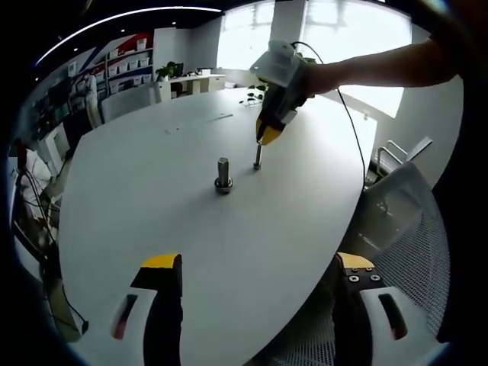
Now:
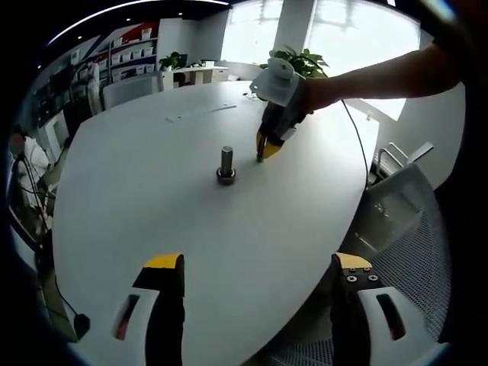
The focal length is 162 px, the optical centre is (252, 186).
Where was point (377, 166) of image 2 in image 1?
[376, 165]
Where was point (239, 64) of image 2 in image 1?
[235, 71]
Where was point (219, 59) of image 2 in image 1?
[215, 67]
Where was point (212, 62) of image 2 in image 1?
[208, 70]
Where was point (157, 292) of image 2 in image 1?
[155, 292]
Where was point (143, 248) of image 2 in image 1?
[147, 256]
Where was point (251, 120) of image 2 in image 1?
[248, 127]
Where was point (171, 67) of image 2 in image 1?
[167, 77]
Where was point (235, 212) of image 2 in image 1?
[233, 220]
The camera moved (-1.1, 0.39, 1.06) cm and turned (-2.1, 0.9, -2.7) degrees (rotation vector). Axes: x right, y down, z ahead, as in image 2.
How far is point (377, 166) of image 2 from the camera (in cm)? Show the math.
Same point in image 1: (376, 165)
Lens distortion: too large to triangulate
Depth by eye: about 114.5 cm
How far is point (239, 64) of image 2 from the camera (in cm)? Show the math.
Same point in image 1: (235, 71)
Lens distortion: too large to triangulate
Depth by eye: about 292.6 cm
